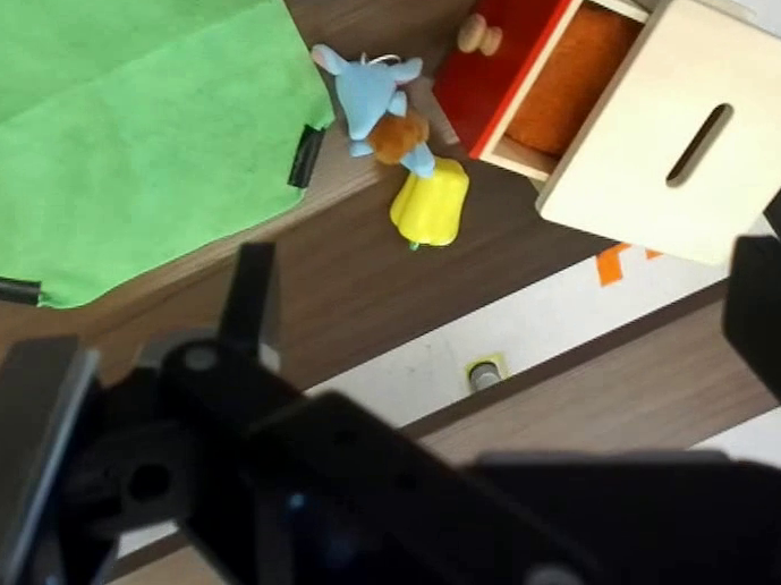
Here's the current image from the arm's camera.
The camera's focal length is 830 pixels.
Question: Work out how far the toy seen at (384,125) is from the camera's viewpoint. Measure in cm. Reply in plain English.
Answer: The depth is 53.5 centimetres.

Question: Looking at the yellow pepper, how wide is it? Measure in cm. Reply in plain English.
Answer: That'd be about 4.5 centimetres.

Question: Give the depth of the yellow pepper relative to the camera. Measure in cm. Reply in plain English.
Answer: The depth is 56.9 centimetres.

